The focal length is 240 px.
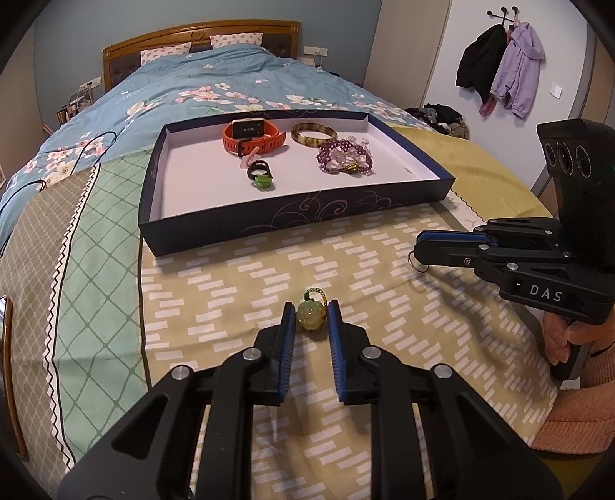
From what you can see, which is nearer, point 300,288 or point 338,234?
point 300,288

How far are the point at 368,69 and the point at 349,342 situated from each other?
9.505ft

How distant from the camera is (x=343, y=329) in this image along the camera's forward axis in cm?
9.6

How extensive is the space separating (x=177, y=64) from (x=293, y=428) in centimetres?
197.0

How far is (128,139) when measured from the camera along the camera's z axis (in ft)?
1.158

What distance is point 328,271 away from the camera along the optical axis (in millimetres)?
158

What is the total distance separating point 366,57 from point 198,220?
2.865 meters

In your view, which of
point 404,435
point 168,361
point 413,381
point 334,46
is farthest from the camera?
point 334,46

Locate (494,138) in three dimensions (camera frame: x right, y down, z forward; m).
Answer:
(1.291, -0.767, 1.144)

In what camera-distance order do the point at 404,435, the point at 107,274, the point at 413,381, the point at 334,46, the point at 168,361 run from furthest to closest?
1. the point at 334,46
2. the point at 107,274
3. the point at 168,361
4. the point at 413,381
5. the point at 404,435

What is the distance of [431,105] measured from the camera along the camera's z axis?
55.95 inches

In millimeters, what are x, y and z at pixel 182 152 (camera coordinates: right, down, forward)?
(-150, -112, 233)

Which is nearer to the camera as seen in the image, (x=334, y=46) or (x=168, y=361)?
(x=168, y=361)

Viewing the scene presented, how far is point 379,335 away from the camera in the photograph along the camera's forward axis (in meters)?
0.132

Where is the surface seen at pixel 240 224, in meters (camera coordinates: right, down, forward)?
(-0.047, -0.016, 0.155)

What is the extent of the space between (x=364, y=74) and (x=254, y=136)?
2715mm

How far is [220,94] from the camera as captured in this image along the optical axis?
609mm

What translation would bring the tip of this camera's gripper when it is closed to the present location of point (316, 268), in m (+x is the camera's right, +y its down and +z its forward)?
(0.004, -0.021, 0.028)

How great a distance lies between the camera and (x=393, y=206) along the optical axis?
213 millimetres

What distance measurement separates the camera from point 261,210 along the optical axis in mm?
153

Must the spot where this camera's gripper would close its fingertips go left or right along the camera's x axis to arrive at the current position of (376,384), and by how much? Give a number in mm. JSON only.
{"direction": "right", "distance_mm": 22}

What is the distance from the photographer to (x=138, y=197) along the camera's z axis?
0.179m

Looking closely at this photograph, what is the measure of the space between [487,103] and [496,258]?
1.765 meters

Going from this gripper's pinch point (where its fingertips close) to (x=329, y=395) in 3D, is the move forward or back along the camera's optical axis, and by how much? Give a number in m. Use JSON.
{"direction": "back", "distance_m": 0.025}

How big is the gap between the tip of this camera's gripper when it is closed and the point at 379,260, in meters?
0.071

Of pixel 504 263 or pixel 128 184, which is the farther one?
pixel 128 184

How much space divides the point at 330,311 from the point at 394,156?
26.6 centimetres
